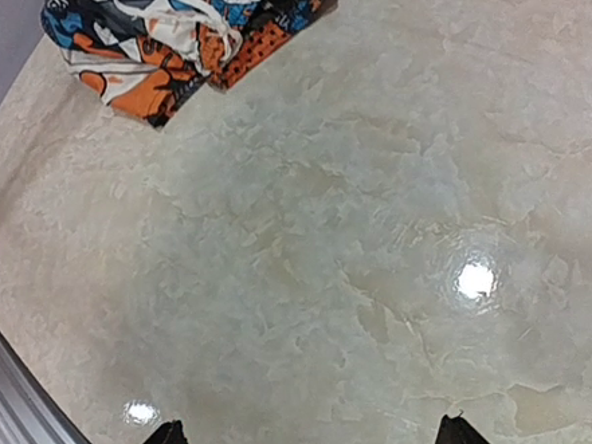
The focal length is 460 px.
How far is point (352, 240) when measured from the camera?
0.293 metres

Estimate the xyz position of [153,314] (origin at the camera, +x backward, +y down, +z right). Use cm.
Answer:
(-33.8, 7.2, -11.0)

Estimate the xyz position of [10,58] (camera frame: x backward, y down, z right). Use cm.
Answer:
(-62.7, -26.8, -47.8)

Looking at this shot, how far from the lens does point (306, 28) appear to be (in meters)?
0.375

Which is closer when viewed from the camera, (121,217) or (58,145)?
(121,217)

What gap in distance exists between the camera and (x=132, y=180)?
0.400m

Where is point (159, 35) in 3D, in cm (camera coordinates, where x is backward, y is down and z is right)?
(-35.8, -15.9, -11.8)

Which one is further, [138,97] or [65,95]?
[65,95]

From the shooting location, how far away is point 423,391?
0.243 m

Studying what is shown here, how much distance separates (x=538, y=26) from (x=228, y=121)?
0.850ft

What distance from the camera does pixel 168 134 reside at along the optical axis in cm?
39.9

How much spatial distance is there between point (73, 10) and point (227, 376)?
339 mm

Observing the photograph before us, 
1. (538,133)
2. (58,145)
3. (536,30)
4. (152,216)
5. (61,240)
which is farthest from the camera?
(58,145)

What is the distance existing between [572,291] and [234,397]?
221 millimetres

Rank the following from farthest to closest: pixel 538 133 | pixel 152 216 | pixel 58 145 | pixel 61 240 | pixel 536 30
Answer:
pixel 58 145 > pixel 61 240 > pixel 152 216 > pixel 536 30 > pixel 538 133

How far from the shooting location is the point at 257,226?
32.6 centimetres

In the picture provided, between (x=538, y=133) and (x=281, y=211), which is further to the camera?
(x=281, y=211)

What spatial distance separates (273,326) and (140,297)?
123mm

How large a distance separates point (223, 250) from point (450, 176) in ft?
0.549

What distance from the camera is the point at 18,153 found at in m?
0.519

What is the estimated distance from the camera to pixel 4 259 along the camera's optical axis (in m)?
0.455

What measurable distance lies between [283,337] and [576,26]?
0.306 metres

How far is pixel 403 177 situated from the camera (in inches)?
11.50
